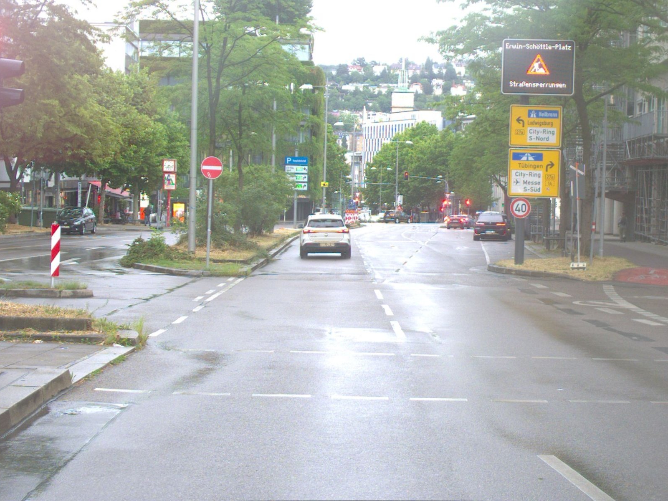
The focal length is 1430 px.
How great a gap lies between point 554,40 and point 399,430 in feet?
103

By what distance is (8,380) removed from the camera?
11.9 meters

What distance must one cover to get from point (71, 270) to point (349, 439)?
1825cm

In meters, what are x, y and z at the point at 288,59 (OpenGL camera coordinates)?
(-1.54, 6.45, -48.64)

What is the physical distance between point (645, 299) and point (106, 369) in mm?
18231

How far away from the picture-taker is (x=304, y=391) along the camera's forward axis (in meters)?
12.9

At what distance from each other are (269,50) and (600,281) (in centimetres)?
1654

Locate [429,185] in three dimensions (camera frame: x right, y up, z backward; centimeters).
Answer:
(280, 190, -4196)

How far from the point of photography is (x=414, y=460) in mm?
9372

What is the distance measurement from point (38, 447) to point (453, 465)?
2902 mm

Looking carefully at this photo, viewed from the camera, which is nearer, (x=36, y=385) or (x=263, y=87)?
(x=36, y=385)

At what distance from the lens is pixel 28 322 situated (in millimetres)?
17051

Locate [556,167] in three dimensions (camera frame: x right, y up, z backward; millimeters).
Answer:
(6491, 2395, -41590)

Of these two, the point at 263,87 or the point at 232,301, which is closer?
the point at 232,301

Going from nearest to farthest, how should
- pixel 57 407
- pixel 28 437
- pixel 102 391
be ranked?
1. pixel 28 437
2. pixel 57 407
3. pixel 102 391

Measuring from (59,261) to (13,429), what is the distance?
57.6 ft

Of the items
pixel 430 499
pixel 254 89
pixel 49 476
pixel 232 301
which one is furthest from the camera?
pixel 254 89

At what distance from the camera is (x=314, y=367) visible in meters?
15.2

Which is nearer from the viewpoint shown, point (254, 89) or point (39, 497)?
point (39, 497)

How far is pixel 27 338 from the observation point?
16.7m

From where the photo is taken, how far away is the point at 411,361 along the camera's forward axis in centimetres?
1601

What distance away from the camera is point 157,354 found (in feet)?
52.8

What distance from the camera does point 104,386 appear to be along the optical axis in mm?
13044
